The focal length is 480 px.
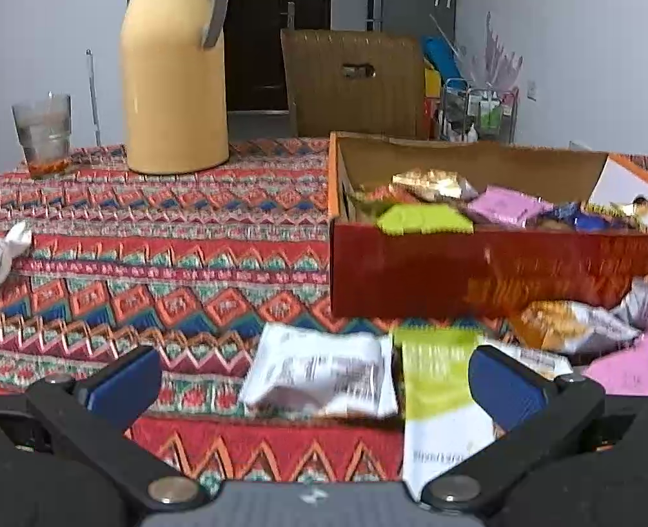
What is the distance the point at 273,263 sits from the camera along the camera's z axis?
0.385 meters

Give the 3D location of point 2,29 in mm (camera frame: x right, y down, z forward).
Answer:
(-1983, -1405, 2221)

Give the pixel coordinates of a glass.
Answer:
(44, 133)

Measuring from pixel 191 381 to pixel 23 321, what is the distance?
145 millimetres

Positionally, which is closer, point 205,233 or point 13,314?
point 13,314

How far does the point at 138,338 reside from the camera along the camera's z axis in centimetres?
28.8

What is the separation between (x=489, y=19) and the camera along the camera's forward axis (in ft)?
7.279

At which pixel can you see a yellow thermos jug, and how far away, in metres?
[176,59], 0.519 metres

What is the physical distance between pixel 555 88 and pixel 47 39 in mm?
2721

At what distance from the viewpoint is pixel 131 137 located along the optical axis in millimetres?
573

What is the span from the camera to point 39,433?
82 millimetres

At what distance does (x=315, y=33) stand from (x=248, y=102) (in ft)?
12.490

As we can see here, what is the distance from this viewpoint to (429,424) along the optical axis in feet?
0.679

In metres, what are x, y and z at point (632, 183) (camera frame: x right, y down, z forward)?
(0.329, -0.079, 0.432)

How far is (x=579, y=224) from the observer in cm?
38.3

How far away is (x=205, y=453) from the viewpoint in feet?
0.701

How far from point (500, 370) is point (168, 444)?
167 millimetres

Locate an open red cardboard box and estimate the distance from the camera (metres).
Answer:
(518, 271), 0.296 metres

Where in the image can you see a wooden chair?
(356, 84)

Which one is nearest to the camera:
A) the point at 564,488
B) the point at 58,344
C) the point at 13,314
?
the point at 564,488

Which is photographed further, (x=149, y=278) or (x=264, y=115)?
(x=264, y=115)
